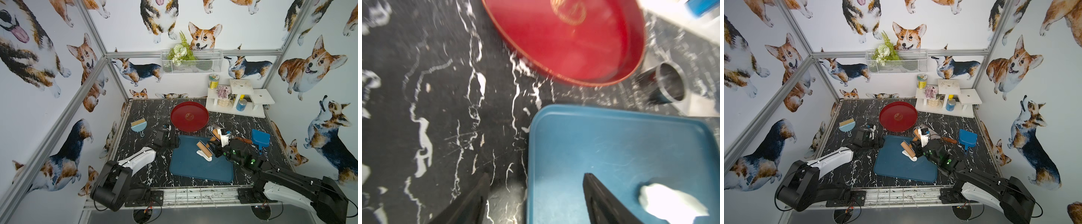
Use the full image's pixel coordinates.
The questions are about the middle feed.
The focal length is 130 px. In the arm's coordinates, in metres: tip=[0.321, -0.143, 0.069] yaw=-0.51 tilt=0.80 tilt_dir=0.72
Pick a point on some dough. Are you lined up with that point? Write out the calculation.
Dough: pixel (668, 202)
Where the gripper would land if it went straight down: (522, 168)
Gap right in the picture ≈ 0.195 m
Gap up in the picture ≈ -0.046 m
Picture right, in the arm's axes = (cos(yaw), sin(yaw)) = (cos(-0.51), sin(-0.51)) = (0.873, -0.488)
Picture up, in the arm's axes = (-sin(yaw), cos(yaw)) = (0.488, 0.873)
Move = gap right × picture right + gap up × picture up = 0.195 × (0.873, -0.488) + (-0.046) × (0.488, 0.873) = (0.148, -0.135) m
Target = tip + move = (0.321, -0.143) + (0.148, -0.135) = (0.469, -0.278) m
Length of the move = √(0.148² + (-0.135)²) = 0.200 m
Lined up (within 0.02 m)? 0.200 ≥ 0.02, so no
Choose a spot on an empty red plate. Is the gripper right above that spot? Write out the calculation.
Empty red plate: pixel (575, 48)
Where the gripper would land if it went straight down: (522, 168)
Gap right in the picture ≈ 0.081 m
Gap up in the picture ≈ 0.169 m
Picture right, in the arm's axes = (cos(yaw), sin(yaw)) = (cos(-0.51), sin(-0.51)) = (0.873, -0.488)
Picture up, in the arm's axes = (-sin(yaw), cos(yaw)) = (0.488, 0.873)
Move = gap right × picture right + gap up × picture up = 0.081 × (0.873, -0.488) + 0.169 × (0.488, 0.873) = (0.153, 0.108) m
Target = tip + move = (0.321, -0.143) + (0.153, 0.108) = (0.474, -0.035) m
Length of the move = √(0.153² + 0.108²) = 0.187 m
Lined up (within 0.02 m)? 0.187 ≥ 0.02, so no
